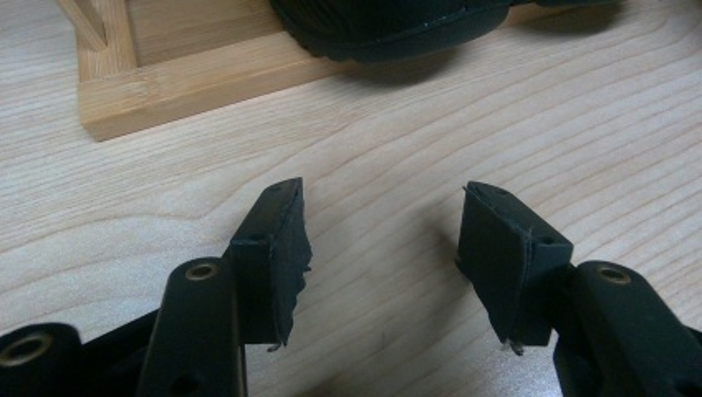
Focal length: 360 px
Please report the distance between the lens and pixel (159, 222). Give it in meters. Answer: 0.111 meters
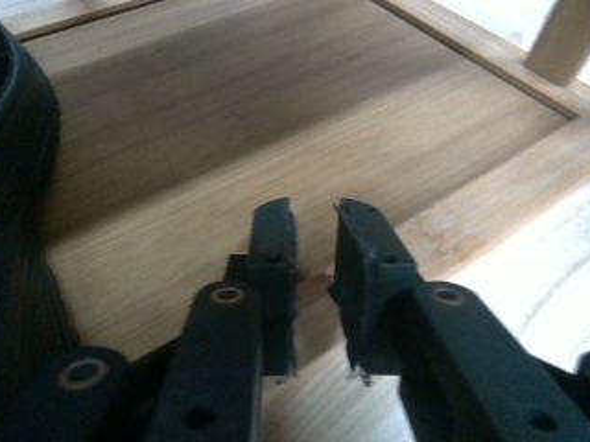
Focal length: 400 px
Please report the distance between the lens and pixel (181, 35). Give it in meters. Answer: 0.203 meters
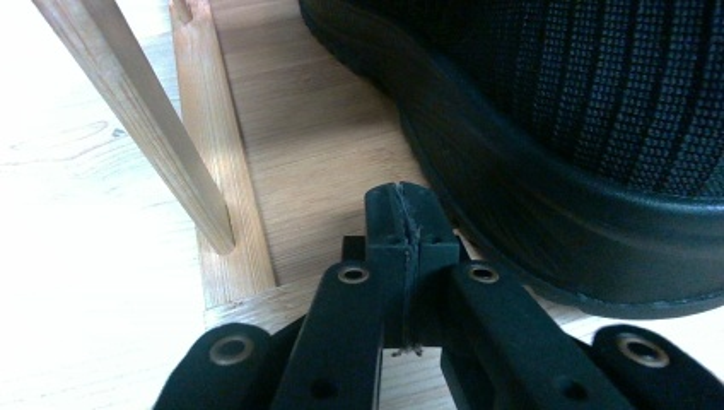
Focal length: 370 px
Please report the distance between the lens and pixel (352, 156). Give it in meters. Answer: 0.140 meters
